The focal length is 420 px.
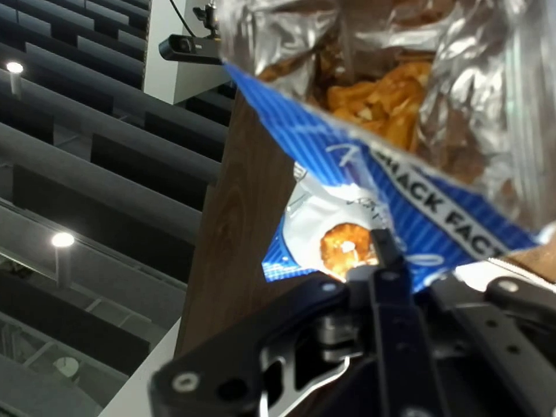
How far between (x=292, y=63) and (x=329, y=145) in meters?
0.03

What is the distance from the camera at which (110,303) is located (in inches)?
95.54

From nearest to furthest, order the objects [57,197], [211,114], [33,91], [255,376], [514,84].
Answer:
[255,376]
[514,84]
[57,197]
[33,91]
[211,114]

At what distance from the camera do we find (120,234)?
276.1cm

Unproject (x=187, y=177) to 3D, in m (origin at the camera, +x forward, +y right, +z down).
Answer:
(3.259, -0.676, -0.233)

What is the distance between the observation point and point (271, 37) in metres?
0.13

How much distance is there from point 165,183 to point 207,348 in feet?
10.88

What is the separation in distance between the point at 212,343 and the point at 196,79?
4249mm

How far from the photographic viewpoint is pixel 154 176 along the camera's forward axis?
10.877 ft

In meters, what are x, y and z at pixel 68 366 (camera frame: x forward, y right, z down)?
(2.627, -1.237, 0.939)

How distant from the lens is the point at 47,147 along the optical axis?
294.6 cm

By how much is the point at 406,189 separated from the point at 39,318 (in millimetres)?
2436

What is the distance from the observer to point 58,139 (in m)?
3.52

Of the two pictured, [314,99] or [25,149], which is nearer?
[314,99]

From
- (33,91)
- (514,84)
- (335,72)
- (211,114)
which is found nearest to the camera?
(514,84)

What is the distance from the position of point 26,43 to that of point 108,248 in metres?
2.74

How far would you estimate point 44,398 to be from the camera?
1910mm

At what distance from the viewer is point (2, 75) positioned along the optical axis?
3.67m

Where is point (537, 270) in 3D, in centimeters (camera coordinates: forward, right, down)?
(85.4, 54.4, 13.1)

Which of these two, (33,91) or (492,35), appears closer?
(492,35)

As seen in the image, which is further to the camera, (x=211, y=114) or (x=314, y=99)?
(x=211, y=114)

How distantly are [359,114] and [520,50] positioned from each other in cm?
4.6

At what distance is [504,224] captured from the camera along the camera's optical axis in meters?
0.11
